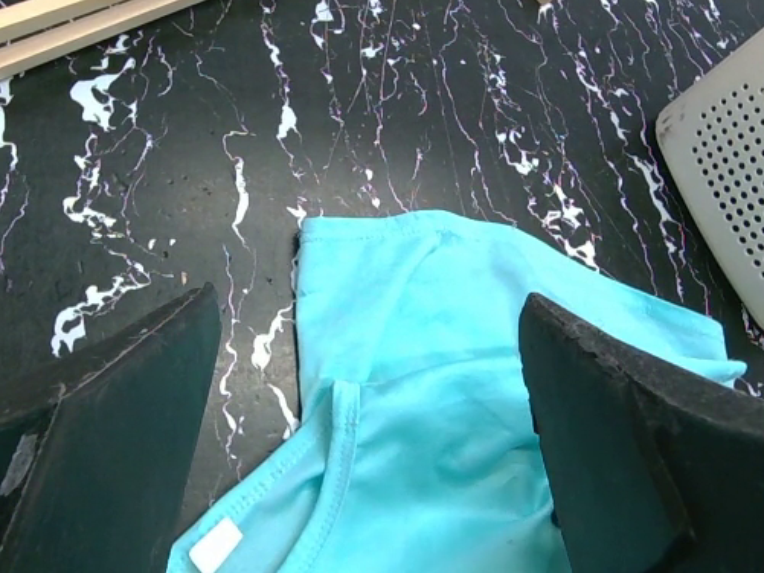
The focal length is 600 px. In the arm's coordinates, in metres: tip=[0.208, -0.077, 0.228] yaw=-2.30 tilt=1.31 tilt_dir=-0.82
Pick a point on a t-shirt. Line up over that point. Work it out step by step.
T-shirt: pixel (409, 477)
Going straight down, the gripper lands at: (238, 409)
Offset right in the picture: about 0.092 m
Offset up in the picture: about -0.034 m
Picture right, in the arm's axes = (cos(yaw), sin(yaw)) = (cos(-2.30), sin(-2.30)) = (-0.666, -0.746)
Picture up, in the arm's axes = (-sin(yaw), cos(yaw)) = (0.746, -0.666)
Move = offset right * picture right + offset up * picture up = 0.092 * (-0.666, -0.746) + (-0.034) * (0.746, -0.666) = (-0.087, -0.046) m
Goal = tip + move = (0.208, -0.077) + (-0.087, -0.046) = (0.121, -0.123) m
Distance to move = sqrt((-0.087)^2 + (-0.046)^2) = 0.098 m
Lined up already (within 0.02 m)? 0.098 >= 0.02, so no
